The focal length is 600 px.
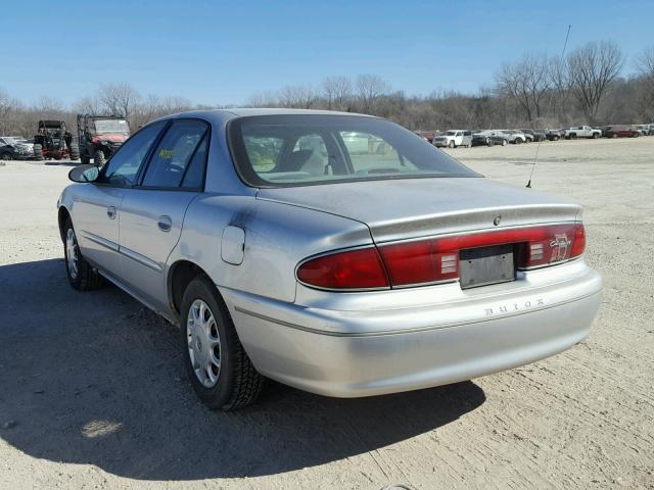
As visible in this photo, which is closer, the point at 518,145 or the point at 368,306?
the point at 368,306

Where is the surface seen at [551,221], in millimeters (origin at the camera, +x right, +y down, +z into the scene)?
(1061, -114, 2859)

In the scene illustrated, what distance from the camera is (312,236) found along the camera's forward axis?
2.43 m

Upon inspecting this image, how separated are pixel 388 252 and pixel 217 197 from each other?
3.53 feet

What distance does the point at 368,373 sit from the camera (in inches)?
93.4

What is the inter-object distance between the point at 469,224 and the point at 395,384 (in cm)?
74

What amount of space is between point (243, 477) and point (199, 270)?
1.10 meters

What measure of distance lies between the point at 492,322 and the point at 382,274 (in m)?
0.52

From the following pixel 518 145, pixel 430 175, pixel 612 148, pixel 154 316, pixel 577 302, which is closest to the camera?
pixel 577 302

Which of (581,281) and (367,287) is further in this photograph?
(581,281)

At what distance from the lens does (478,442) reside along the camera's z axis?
9.19 feet

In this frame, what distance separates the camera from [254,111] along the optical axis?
12.1 ft

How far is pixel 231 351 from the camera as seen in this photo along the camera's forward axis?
9.37 ft

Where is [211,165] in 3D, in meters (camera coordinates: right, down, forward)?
(-0.62, -0.42, 3.24)

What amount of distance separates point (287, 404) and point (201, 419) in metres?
0.45

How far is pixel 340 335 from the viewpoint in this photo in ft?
7.60

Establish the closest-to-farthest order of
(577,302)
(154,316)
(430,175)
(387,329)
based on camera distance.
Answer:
1. (387,329)
2. (577,302)
3. (430,175)
4. (154,316)

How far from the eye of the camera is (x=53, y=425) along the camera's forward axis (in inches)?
118

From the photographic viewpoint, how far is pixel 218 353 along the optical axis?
121 inches

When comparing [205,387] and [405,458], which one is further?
[205,387]

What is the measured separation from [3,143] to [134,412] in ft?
139

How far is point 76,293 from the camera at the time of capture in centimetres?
543

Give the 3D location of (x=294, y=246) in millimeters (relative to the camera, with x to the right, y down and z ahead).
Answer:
(-131, 6, 2459)
